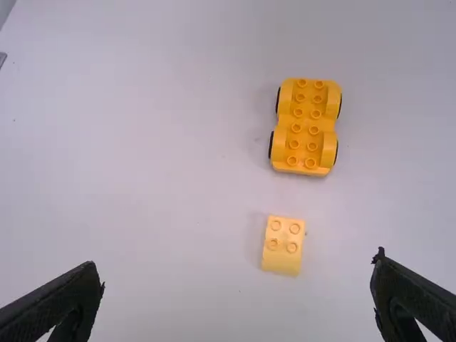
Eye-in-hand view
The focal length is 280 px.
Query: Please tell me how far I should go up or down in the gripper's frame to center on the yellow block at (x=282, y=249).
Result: Go 0.086 metres down.
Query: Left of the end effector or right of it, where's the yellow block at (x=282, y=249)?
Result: That's right.
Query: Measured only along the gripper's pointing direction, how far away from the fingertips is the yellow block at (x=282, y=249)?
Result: The yellow block at (x=282, y=249): 0.110 metres.
